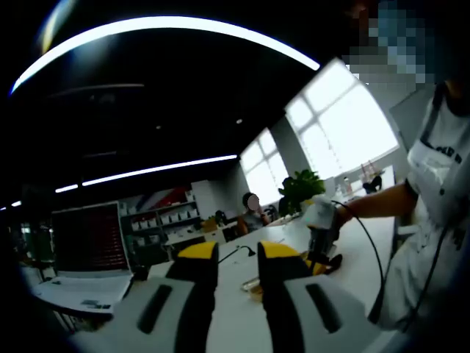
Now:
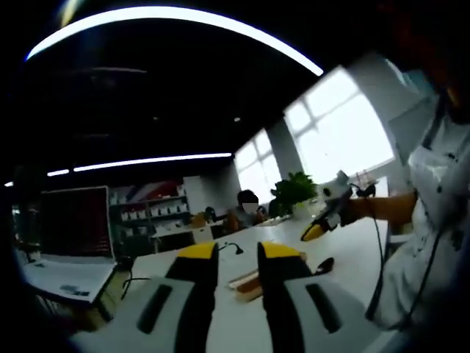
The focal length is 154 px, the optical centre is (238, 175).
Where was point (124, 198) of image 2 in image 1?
[134, 208]
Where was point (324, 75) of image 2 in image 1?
[321, 69]
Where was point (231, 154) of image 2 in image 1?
[237, 156]
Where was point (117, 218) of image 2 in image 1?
[128, 228]
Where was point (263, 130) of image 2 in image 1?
[266, 129]
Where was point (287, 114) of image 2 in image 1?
[288, 111]
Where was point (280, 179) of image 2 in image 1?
[287, 177]
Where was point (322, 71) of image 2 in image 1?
[318, 65]
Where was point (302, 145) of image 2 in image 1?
[306, 141]
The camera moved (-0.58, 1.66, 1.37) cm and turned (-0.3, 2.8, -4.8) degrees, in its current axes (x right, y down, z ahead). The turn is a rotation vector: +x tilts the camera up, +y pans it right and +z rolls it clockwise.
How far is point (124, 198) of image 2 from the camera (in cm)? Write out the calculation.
Match in image 1: (134, 208)
Lens distortion: too large to triangulate
Depth by eye ≈ 400.8 cm
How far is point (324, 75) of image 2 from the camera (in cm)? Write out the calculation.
Match in image 1: (321, 69)
Lens distortion: too large to triangulate
Depth by eye ≈ 213.0 cm
